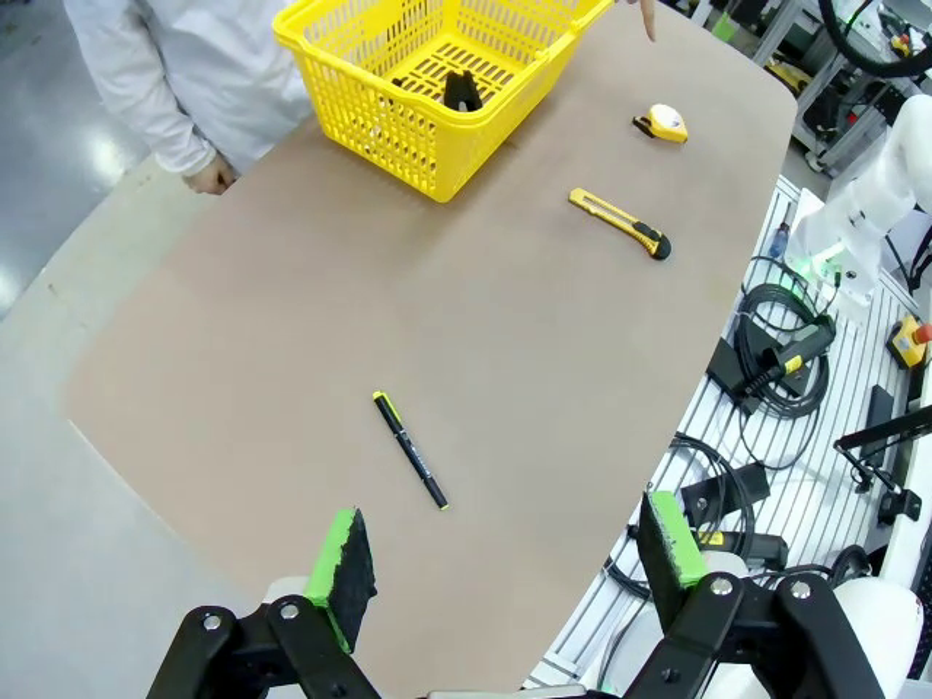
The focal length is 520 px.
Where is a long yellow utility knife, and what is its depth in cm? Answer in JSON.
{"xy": [648, 236], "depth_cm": 62.5}
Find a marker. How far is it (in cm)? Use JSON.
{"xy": [383, 404], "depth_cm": 51.9}
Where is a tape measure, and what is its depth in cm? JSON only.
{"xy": [664, 124], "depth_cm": 68.3}
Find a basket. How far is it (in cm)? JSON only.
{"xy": [376, 58], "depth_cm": 59.6}
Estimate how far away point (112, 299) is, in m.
1.45
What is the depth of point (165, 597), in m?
1.22
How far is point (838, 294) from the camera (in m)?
0.82
